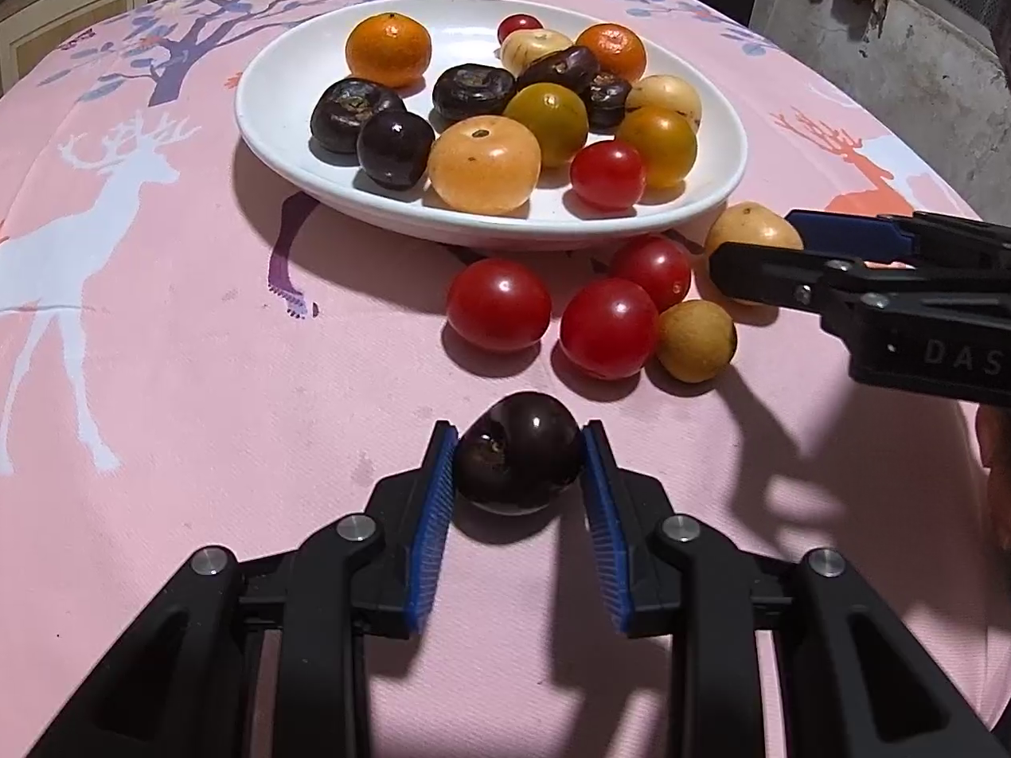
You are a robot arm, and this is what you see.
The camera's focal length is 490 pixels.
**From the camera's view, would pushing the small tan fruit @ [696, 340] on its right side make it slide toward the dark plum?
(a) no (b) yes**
(b)

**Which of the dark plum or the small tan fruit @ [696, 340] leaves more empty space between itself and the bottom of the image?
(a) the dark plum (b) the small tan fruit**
(b)

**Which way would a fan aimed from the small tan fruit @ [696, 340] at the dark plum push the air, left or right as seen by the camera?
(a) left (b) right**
(a)

